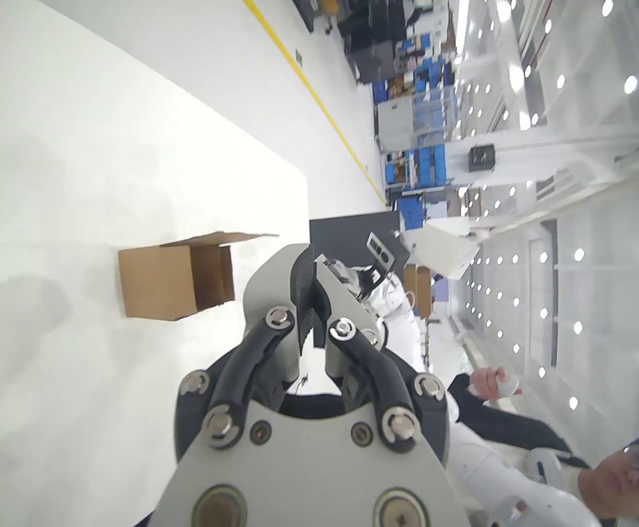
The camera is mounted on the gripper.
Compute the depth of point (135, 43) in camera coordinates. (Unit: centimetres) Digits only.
85.9
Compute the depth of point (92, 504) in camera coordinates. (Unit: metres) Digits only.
0.217
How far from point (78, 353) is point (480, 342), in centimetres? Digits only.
803.6
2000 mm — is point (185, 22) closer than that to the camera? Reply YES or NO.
YES
